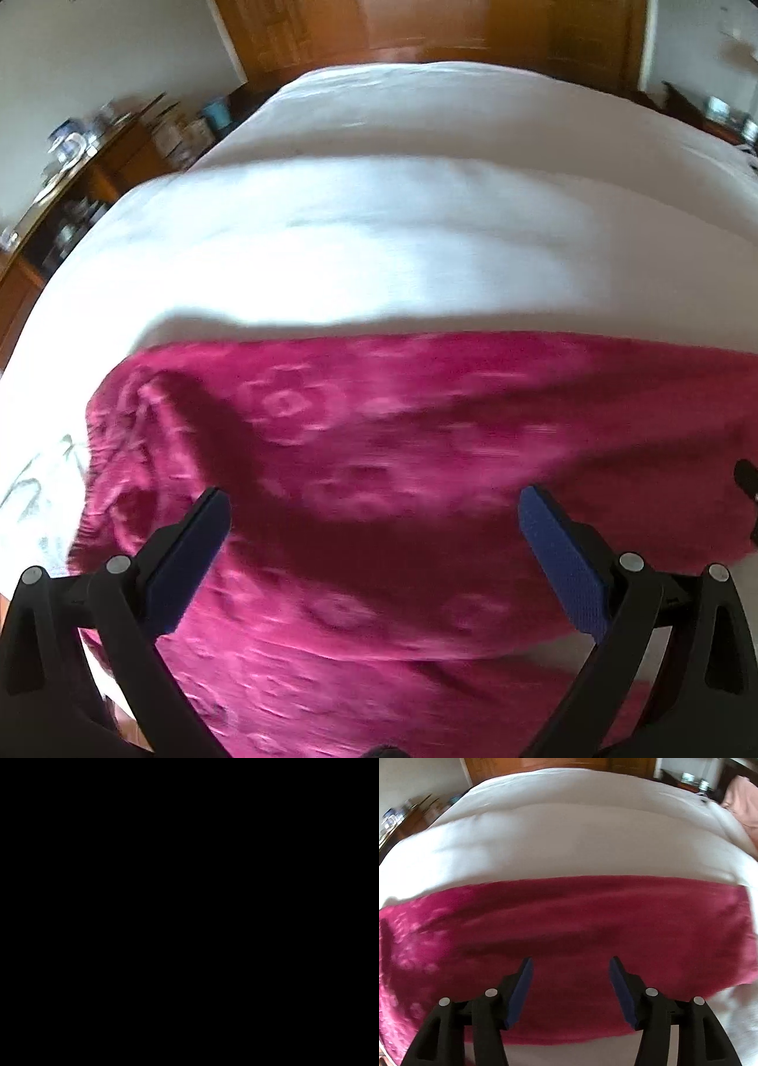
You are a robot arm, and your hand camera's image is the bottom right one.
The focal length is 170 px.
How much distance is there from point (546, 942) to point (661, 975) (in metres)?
0.12

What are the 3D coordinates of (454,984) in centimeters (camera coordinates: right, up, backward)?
(-13.6, -8.4, -15.4)

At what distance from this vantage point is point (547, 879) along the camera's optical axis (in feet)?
0.66

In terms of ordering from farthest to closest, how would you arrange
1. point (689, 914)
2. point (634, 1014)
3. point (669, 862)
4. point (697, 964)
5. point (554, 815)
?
point (554, 815) → point (669, 862) → point (689, 914) → point (697, 964) → point (634, 1014)

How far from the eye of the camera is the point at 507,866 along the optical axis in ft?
0.78

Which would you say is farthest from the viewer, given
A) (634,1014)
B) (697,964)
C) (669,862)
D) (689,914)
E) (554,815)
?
(554,815)

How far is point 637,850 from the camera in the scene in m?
0.24

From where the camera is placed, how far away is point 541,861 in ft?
0.78

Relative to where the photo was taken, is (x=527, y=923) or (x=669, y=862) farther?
(x=669, y=862)

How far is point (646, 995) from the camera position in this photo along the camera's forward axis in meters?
0.07

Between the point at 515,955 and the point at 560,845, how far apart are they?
0.573 feet

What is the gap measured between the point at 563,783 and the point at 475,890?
87.6 centimetres

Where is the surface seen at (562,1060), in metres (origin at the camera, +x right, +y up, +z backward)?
(-0.007, -0.163, -0.132)

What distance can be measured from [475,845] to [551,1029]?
0.31m

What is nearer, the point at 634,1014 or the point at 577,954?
the point at 634,1014

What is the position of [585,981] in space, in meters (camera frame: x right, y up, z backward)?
(0.016, -0.068, -0.153)

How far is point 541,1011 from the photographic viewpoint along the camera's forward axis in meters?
0.14

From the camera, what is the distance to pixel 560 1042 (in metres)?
0.13

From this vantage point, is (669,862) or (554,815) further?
(554,815)

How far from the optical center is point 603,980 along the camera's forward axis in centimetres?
15.2

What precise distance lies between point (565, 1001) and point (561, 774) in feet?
3.96

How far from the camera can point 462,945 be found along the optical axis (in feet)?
0.56

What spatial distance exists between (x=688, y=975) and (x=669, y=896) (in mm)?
99
